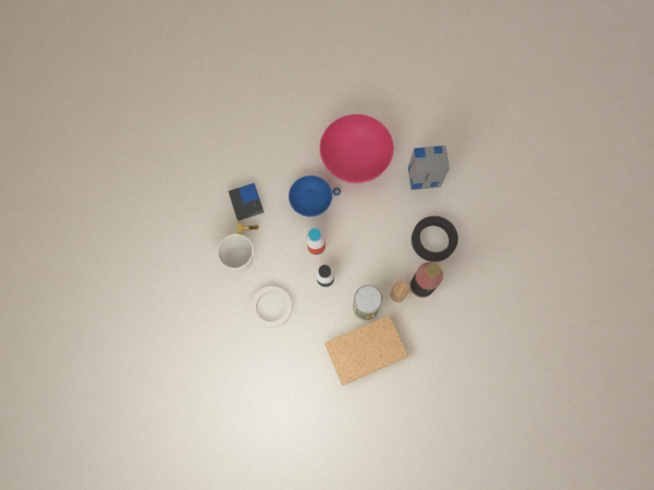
Query: Checking: how far is the bowl @ (310, 196) from my camera right now in feet? Use a full sentence.
Result: From where the picture was taken, the bowl @ (310, 196) is about 5.0 feet away.
Query: how far away is the bottle @ (315, 242) from the camera in this shot
(in feet) Use a full sentence.
Result: Relative to the camera, the bottle @ (315, 242) sits at a depth of 4.5 feet.
Query: Estimate, in the real 3D scene, the distance from the box @ (365, 349) to the cylinder @ (400, 291). (in feet) Use a full sentence.
Result: The vector from the box @ (365, 349) to the cylinder @ (400, 291) has a length of 0.5 feet.
